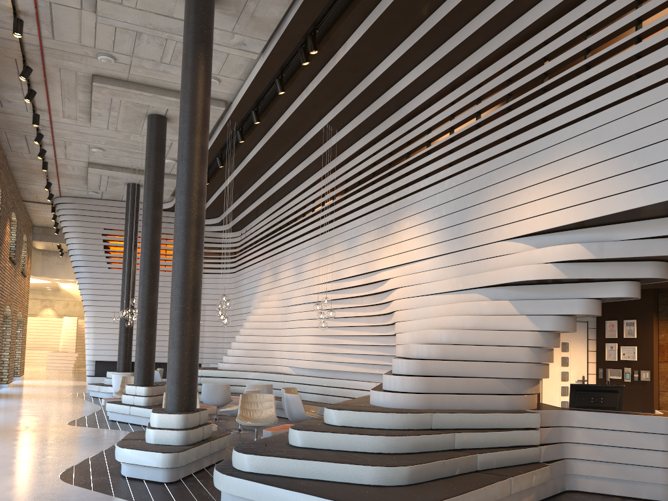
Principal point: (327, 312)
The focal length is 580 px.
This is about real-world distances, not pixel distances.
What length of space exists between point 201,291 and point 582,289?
4443 mm

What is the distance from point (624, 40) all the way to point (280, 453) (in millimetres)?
5046

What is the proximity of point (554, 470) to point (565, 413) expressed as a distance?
675 millimetres

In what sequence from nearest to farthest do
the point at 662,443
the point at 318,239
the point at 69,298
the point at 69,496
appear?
the point at 69,496 → the point at 662,443 → the point at 318,239 → the point at 69,298

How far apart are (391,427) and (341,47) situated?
5.71m

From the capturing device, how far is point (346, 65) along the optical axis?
862cm

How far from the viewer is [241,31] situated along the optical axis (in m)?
8.22

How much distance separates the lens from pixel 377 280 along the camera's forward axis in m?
9.80

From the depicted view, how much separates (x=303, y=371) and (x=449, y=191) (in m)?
6.33

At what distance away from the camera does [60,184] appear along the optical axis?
17.1 m

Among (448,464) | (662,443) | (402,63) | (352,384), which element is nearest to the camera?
(448,464)

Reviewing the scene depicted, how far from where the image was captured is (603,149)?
18.3 feet

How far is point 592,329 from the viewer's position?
9018mm

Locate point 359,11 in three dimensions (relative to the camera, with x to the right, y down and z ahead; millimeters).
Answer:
(417, -3947, 7534)

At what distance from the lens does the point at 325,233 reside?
12189 mm

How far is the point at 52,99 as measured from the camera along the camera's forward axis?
11.1 meters

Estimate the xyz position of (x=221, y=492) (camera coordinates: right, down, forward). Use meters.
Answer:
(-1.01, 1.71, 5.47)

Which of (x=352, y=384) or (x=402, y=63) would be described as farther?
(x=352, y=384)

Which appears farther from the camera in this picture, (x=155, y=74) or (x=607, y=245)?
(x=155, y=74)

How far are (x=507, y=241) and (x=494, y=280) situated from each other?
494 mm

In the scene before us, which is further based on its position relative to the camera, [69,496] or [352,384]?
[352,384]

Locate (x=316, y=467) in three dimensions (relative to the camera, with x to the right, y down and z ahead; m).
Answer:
(-0.09, 1.35, 5.02)

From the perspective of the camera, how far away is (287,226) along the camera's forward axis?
14658 millimetres
